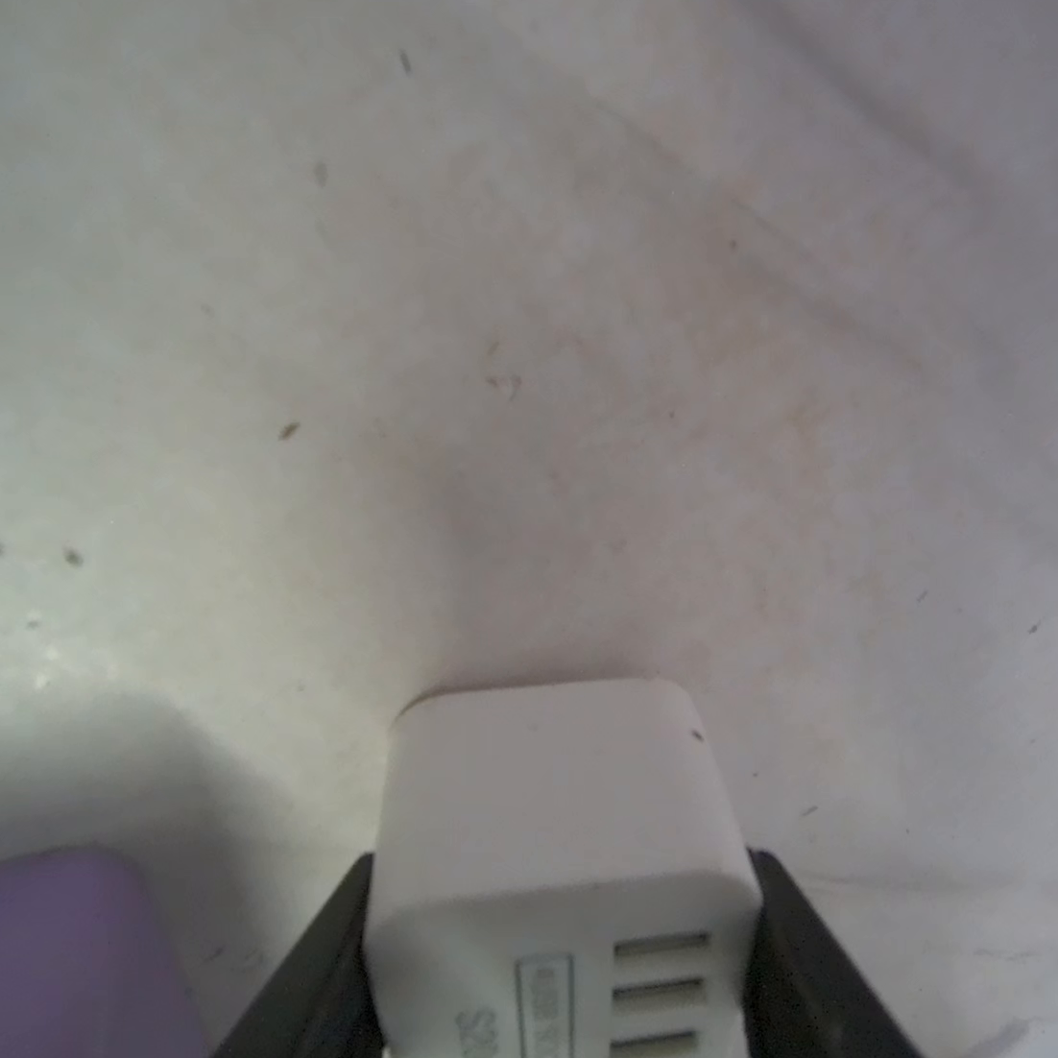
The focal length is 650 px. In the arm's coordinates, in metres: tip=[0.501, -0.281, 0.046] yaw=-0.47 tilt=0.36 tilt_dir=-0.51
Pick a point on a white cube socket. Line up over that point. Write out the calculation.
White cube socket: pixel (552, 831)
Going straight down, the gripper lands at: (572, 889)
Offset right in the picture ≈ -0.005 m
Offset up in the picture ≈ 0.022 m
Picture right, in the arm's axes = (cos(yaw), sin(yaw)) = (cos(-0.47), sin(-0.47)) = (0.892, -0.453)
Picture up, in the arm's axes = (-sin(yaw), cos(yaw)) = (0.453, 0.892)
Move = offset right × picture right + offset up × picture up = -0.005 × (0.892, -0.453) + 0.022 × (0.453, 0.892) = (0.006, 0.022) m
New position = tip + move = (0.501, -0.281) + (0.006, 0.022) = (0.507, -0.259) m
Distance to move = √(0.006² + 0.022²) = 0.023 m
Lined up already (within 0.02 m)? 0.023 ≥ 0.02, so no
